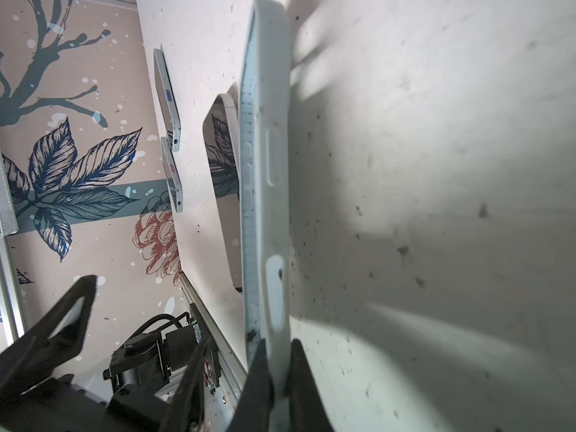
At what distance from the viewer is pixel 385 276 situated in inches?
3.42

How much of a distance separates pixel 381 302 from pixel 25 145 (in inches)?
32.37

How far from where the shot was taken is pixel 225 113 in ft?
0.53

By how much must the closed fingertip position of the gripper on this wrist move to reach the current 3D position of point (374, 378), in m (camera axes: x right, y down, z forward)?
(0.039, 0.012, 0.006)

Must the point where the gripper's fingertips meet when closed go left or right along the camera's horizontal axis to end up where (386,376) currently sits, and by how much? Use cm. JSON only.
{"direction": "right", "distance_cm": 4.2}

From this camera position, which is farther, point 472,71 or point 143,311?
point 143,311

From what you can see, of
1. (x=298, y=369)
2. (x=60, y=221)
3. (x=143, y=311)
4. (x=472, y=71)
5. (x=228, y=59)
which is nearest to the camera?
(x=472, y=71)

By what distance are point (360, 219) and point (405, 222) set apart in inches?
0.68

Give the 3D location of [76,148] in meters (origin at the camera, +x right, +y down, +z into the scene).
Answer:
(-0.541, -0.161, 0.597)

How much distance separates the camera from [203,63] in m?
0.22

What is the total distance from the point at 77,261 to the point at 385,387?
779mm

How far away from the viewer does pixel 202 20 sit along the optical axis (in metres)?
0.20

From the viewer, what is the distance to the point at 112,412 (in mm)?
180

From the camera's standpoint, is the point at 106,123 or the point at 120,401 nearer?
the point at 120,401

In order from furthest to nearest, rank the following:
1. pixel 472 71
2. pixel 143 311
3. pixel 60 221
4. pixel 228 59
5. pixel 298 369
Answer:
pixel 143 311
pixel 60 221
pixel 228 59
pixel 298 369
pixel 472 71

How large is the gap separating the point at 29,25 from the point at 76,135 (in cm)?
24.1

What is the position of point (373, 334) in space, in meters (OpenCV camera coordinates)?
(0.033, 0.043, 0.097)

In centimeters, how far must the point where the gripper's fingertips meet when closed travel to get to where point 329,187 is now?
6.4

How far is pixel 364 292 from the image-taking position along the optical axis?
9.7 centimetres

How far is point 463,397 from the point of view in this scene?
2.82 inches

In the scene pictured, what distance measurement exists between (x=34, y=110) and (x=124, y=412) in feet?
2.35

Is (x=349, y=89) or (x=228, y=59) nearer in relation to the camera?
(x=349, y=89)

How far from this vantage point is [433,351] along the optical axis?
0.253ft

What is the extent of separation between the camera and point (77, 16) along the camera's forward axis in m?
0.58

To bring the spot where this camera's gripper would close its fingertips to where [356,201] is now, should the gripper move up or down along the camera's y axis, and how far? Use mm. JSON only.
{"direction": "up", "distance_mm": 54}

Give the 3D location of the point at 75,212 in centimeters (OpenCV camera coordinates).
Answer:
(-54.6, -0.9, 60.4)

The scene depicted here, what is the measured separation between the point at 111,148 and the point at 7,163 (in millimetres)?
207
